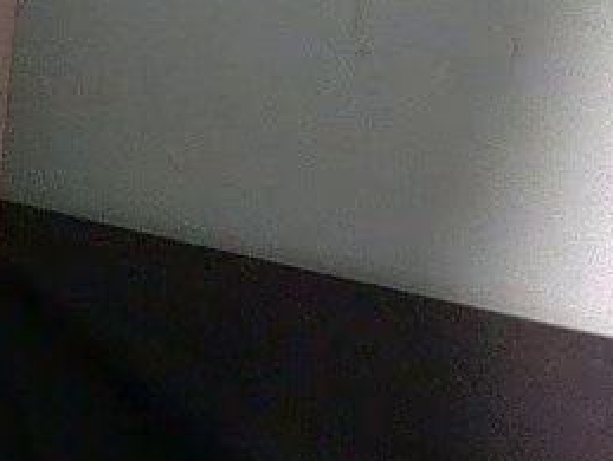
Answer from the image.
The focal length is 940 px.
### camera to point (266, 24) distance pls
around 357 millimetres

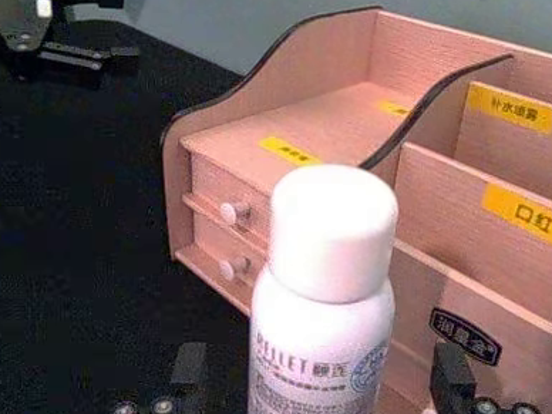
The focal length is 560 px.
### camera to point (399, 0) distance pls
around 478 millimetres

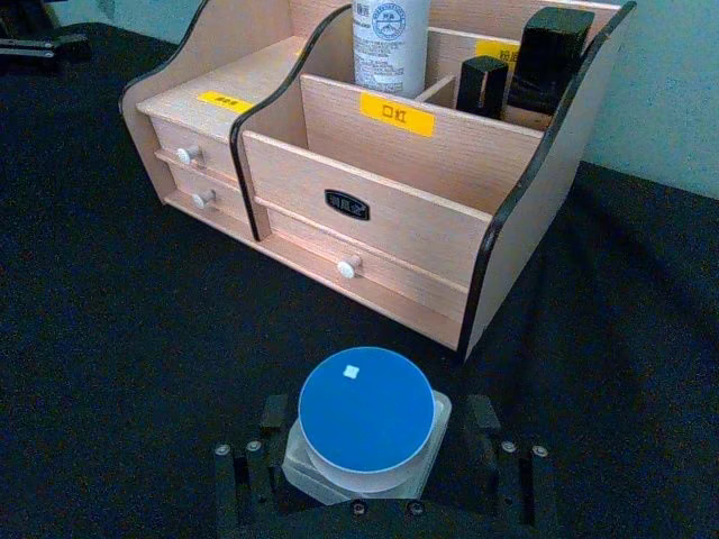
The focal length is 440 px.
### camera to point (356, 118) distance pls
around 278 millimetres

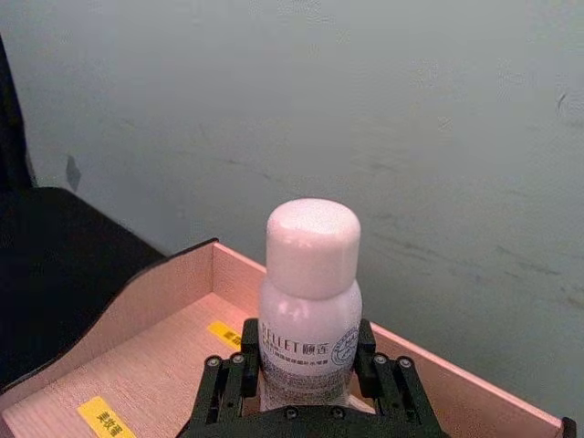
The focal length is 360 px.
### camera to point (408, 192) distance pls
around 287 millimetres

